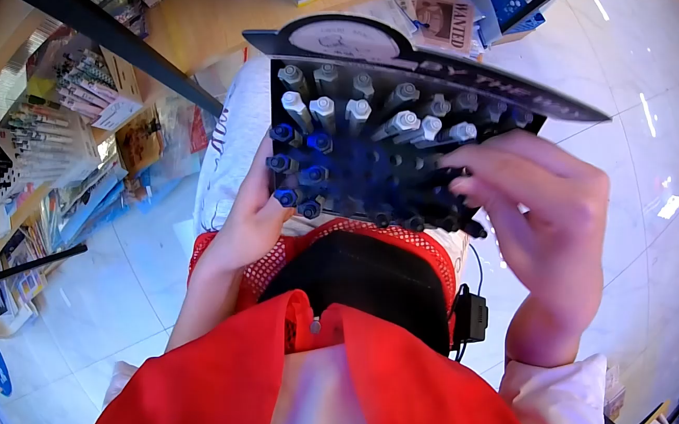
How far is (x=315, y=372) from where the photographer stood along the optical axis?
216 millimetres

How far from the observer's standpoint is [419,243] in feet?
1.387

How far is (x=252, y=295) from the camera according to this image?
35.8 centimetres

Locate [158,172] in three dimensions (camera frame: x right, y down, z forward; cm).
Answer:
(-55.4, -13.0, 87.0)

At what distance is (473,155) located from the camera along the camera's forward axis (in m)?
0.144

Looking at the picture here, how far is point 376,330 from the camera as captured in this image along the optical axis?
24.1cm

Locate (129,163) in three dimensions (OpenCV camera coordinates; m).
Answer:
(-0.656, -0.166, 0.846)

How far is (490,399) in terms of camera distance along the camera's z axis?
0.208 metres

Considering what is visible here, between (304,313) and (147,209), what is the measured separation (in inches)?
35.24

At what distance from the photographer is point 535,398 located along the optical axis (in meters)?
0.200

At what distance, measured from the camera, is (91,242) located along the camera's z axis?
0.933 m

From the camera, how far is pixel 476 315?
1.484ft

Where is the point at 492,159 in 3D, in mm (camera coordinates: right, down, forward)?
(71, -26, 136)
